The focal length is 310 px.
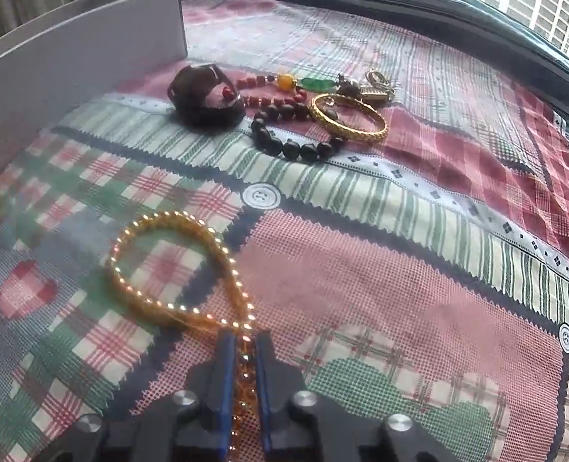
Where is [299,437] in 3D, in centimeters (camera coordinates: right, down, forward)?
(0.6, 5.3, 6.7)

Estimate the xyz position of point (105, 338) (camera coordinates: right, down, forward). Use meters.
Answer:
(-0.086, 0.052, 0.125)

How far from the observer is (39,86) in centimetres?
20.7

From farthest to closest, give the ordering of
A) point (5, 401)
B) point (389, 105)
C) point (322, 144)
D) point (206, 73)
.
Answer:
point (389, 105)
point (206, 73)
point (322, 144)
point (5, 401)

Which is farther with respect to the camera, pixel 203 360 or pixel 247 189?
pixel 247 189

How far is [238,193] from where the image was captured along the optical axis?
187 millimetres

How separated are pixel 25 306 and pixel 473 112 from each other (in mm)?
452

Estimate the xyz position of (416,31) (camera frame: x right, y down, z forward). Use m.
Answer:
(0.257, -0.368, 0.442)

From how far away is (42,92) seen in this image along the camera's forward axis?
0.214 meters

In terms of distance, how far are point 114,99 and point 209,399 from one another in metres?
0.301

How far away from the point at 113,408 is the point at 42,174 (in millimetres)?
201

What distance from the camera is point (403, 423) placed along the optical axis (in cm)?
6.5

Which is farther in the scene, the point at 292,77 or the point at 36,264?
the point at 292,77

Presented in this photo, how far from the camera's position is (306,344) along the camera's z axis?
5.32 inches

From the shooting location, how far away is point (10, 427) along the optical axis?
85 millimetres

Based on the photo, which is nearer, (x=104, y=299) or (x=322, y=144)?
(x=104, y=299)

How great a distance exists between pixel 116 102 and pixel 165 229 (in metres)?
0.186

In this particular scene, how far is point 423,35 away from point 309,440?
2.010 feet

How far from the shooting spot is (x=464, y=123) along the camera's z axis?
27.0 centimetres

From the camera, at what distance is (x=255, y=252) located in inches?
6.34

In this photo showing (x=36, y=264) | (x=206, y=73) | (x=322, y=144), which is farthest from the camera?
(x=206, y=73)

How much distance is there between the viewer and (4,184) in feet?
0.608

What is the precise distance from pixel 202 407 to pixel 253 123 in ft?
0.655
